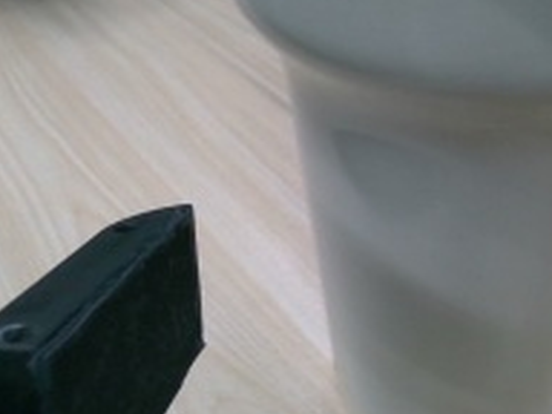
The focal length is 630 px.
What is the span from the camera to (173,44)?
1.301 ft

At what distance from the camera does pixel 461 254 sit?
12.1 centimetres

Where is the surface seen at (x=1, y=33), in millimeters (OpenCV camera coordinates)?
(-168, -110, 430)

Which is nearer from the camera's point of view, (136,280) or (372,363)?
(136,280)

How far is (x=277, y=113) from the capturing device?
33.3 centimetres

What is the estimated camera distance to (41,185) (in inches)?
12.30

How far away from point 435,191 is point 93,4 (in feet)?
1.29

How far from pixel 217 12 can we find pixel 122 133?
0.432 ft

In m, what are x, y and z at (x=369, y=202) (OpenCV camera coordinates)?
(0.018, -0.001, 0.122)

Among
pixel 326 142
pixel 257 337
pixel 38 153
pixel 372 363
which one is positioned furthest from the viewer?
pixel 38 153

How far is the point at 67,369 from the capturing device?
6.7 cm

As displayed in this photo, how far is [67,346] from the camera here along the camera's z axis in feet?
0.22

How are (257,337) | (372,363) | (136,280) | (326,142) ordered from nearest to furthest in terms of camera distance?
(136,280), (326,142), (372,363), (257,337)

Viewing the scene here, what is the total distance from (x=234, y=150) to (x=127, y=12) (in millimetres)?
175

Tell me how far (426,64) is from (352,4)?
0.01 metres

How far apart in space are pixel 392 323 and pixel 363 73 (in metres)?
0.07

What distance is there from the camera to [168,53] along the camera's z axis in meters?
0.39

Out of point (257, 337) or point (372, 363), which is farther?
point (257, 337)

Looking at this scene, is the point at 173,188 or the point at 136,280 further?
the point at 173,188

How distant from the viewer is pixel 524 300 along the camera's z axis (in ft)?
0.43

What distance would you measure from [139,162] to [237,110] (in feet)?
0.19

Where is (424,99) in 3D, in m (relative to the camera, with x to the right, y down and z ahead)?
(0.023, -0.017, 0.097)

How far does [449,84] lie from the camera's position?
91 mm
